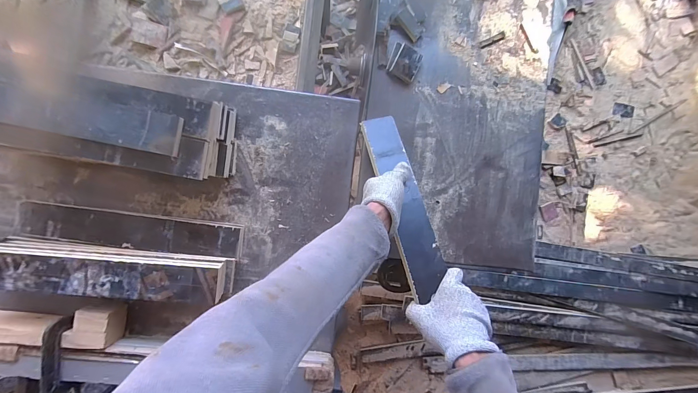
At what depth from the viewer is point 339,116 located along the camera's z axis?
23.96 inches

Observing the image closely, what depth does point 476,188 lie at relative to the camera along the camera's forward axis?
0.63m

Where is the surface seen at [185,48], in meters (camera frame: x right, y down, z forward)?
(-0.360, -0.326, 0.667)

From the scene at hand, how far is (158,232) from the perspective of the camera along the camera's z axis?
1.853 ft

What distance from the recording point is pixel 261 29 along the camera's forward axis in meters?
0.67

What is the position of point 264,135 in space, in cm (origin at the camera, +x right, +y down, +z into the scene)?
(-16.9, -12.2, 60.3)

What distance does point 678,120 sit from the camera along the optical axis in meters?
1.38

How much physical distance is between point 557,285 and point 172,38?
5.418ft

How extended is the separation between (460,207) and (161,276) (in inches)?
22.54

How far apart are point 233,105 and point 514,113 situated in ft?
1.91

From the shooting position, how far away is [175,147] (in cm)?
47.9

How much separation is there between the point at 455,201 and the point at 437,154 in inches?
4.12

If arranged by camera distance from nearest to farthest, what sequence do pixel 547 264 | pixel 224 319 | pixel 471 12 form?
pixel 224 319 < pixel 471 12 < pixel 547 264

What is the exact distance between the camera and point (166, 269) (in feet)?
1.67

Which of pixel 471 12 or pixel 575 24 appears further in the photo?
pixel 575 24

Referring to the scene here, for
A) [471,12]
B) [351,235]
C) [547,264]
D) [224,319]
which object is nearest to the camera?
[224,319]

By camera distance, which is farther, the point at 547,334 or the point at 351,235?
the point at 547,334

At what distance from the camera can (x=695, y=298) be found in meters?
1.39

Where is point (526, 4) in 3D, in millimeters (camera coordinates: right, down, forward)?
(376, -407, 641)

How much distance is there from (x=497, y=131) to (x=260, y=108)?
1.614ft

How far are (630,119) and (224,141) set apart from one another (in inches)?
68.38

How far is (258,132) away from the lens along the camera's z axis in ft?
1.98
